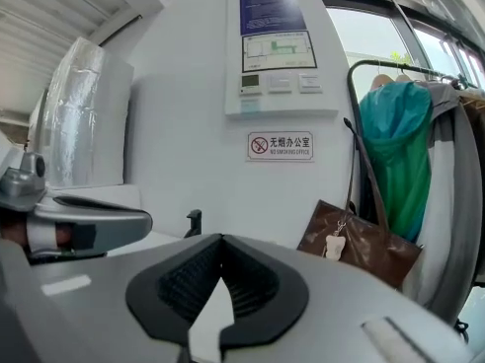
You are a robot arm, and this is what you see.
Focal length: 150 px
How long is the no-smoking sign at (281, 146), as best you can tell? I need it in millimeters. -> It measures roughly 237 mm.
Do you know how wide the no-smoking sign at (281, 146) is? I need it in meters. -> That'd be about 0.106 m.
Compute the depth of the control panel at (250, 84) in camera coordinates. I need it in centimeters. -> It's about 52.3 cm away.
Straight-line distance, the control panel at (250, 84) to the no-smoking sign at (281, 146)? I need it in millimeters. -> ~262 mm
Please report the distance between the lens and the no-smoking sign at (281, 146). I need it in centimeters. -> 52.4 cm from the camera.
